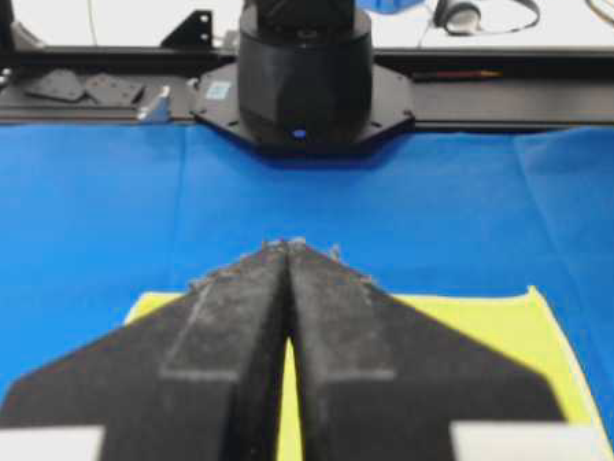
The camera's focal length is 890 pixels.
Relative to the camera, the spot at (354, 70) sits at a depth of 81.3 centimetres.
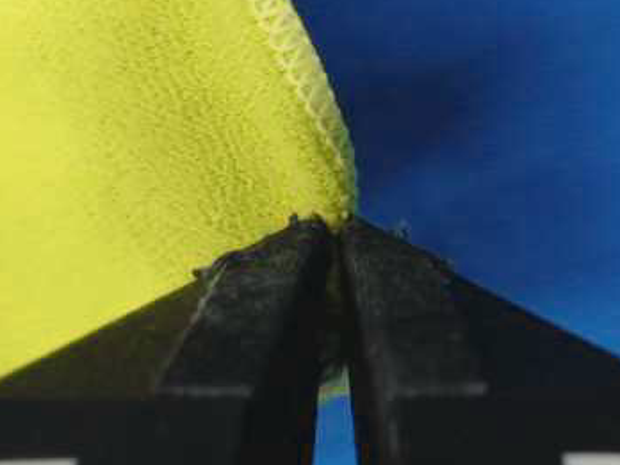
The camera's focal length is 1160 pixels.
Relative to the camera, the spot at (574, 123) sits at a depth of 23.3 centimetres.
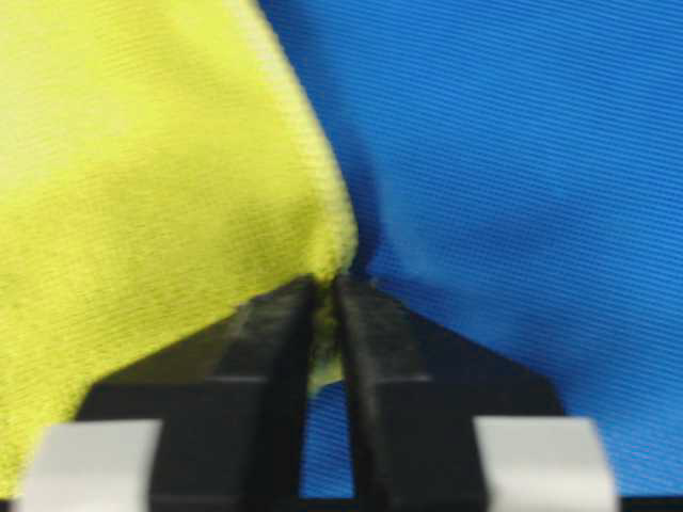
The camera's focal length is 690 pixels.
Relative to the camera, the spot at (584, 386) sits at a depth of 16.4 centimetres.
